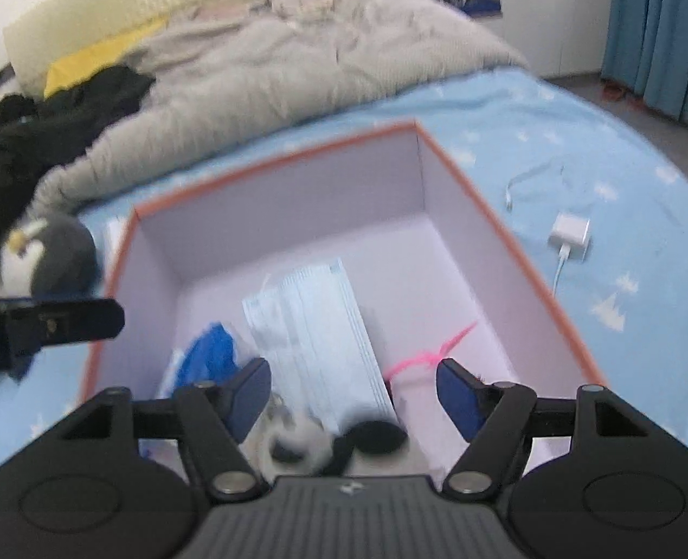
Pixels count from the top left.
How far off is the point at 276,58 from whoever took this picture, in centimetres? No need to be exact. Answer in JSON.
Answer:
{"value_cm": 73}
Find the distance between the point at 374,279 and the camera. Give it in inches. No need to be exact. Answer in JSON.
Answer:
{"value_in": 15}
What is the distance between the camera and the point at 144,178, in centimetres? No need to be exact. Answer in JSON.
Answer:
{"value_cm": 61}
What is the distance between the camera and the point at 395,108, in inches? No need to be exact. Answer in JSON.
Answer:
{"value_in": 24}
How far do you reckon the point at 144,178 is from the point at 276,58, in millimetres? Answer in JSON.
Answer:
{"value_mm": 369}
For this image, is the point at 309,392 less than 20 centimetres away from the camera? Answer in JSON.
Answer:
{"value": false}
